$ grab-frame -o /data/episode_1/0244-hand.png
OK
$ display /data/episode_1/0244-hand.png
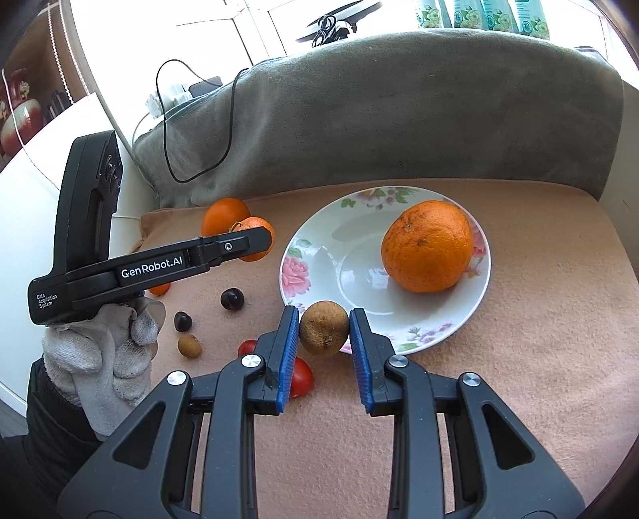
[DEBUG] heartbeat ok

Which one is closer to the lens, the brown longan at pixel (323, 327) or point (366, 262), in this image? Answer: Pretty sure it's the brown longan at pixel (323, 327).
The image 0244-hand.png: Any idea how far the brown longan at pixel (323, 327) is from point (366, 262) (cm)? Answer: That's roughly 12.6 cm.
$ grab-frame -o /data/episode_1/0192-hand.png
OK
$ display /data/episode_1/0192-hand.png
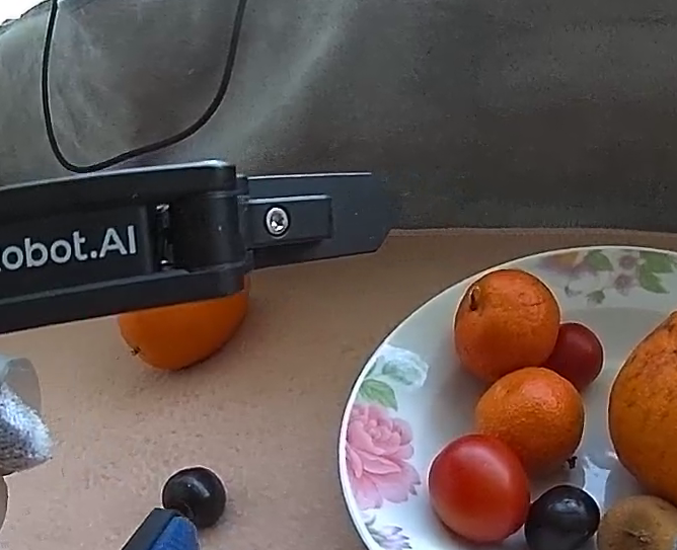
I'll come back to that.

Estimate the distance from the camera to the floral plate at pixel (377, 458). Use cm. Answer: Close to 20.0 cm.
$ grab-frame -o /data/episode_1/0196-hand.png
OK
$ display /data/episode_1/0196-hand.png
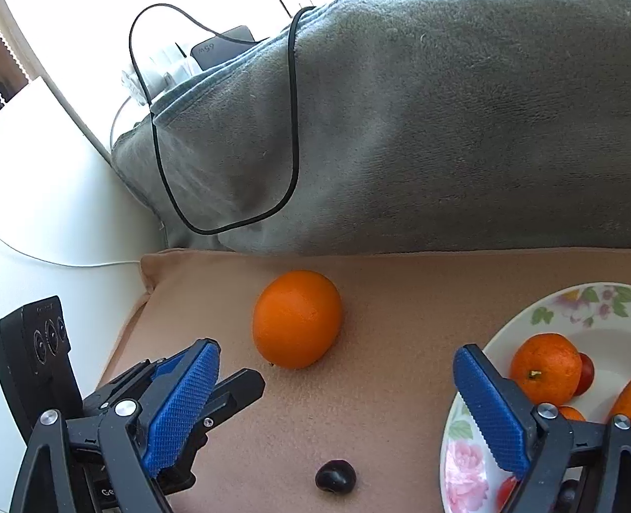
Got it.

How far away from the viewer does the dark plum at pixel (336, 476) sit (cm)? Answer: Close to 14.8 cm.
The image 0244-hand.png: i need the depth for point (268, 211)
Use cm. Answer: Looks like 34.2 cm.
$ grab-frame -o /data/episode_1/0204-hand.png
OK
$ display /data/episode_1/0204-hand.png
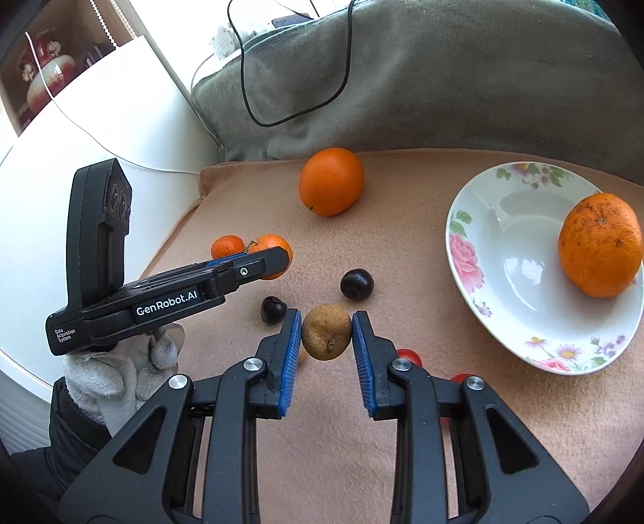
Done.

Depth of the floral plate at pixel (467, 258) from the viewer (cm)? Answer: Its depth is about 14.3 cm.
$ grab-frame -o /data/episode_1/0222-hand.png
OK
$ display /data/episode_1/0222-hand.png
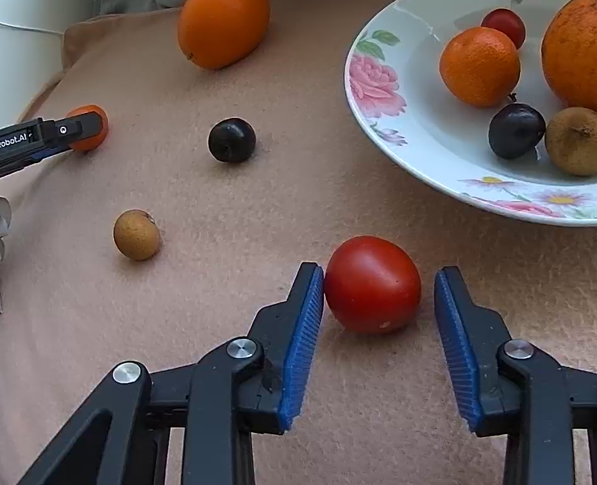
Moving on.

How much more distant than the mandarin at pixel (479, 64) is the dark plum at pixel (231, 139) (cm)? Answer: 5.6 cm.
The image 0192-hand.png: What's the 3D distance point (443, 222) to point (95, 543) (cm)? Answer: Best guess: 22.8 cm.
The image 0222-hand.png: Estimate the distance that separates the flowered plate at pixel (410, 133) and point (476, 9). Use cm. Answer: 10.9 cm or so.
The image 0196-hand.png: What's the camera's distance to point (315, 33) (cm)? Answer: Maybe 13.4 cm.
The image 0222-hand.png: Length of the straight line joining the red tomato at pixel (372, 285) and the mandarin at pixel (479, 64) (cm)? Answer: 10.1 cm or so.
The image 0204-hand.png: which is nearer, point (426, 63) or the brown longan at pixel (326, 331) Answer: The brown longan at pixel (326, 331), it seems.
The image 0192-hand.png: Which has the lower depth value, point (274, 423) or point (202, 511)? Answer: It's point (202, 511).
